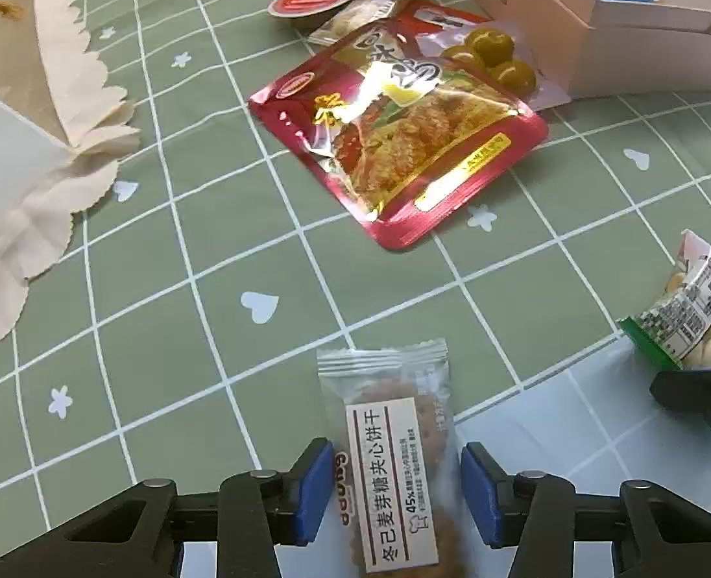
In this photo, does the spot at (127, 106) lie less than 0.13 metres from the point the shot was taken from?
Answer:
no
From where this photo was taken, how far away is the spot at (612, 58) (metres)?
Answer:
Maybe 0.214 metres.
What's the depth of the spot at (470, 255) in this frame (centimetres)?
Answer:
The depth is 19.7 centimetres.
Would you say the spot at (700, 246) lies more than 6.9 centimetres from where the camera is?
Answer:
yes
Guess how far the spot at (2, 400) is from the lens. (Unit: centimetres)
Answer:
18.1 centimetres, roughly.
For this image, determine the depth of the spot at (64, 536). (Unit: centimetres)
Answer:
Looks like 6.5 centimetres.
